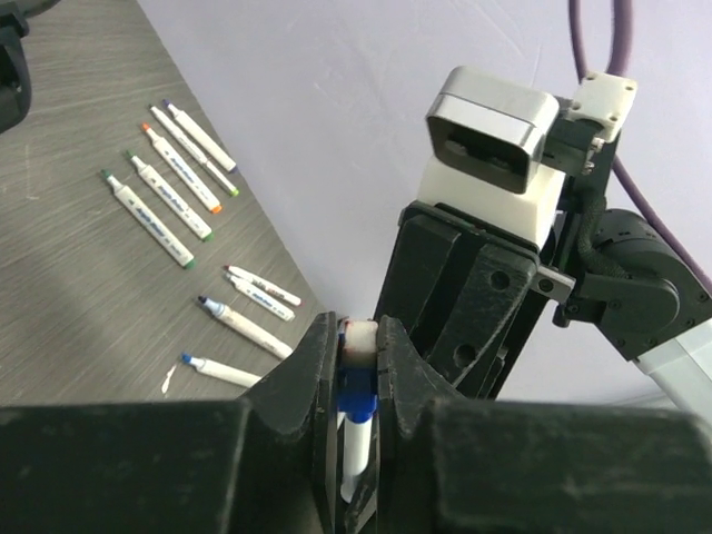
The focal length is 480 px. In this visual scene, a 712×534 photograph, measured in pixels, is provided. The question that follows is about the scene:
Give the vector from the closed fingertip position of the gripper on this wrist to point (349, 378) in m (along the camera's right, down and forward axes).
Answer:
(-0.001, 0.010, -0.023)

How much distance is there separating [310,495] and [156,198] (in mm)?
431

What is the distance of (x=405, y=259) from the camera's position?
0.200 metres

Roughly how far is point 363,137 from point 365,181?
0.057 metres

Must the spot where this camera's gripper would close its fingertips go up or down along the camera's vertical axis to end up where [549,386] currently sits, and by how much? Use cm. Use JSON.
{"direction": "down", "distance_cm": 15.7}

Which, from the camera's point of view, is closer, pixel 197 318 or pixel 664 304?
pixel 664 304

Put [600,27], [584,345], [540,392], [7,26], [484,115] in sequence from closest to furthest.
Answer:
[484,115] < [7,26] < [600,27] < [584,345] < [540,392]

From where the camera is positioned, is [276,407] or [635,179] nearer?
[276,407]

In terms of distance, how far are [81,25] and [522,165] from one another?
460 millimetres

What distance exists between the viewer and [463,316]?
0.622ft

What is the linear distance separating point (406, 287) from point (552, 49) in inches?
17.66

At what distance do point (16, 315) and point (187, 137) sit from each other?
0.287 meters

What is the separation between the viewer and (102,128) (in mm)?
426

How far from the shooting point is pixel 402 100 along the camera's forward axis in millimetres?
571

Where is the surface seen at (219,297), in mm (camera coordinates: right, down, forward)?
(-136, 31, 483)

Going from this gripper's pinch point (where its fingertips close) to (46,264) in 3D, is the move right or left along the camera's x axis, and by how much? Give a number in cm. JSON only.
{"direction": "left", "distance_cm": 21.3}

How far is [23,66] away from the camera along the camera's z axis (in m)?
0.336

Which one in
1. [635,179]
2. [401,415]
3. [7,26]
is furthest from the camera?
[635,179]

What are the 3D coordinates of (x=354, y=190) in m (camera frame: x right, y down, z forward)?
(-0.002, -0.099, 0.629)

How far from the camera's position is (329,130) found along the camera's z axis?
1.967 ft

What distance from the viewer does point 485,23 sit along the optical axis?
52.1 centimetres

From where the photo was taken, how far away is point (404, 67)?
55.4 centimetres

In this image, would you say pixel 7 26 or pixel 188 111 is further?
pixel 188 111

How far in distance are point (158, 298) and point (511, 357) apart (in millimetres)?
305

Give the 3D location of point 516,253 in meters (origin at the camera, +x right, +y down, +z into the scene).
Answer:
(0.064, -0.005, 0.191)

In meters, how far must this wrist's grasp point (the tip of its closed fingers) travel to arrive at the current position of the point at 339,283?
0.540

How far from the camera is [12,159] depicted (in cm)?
33.9
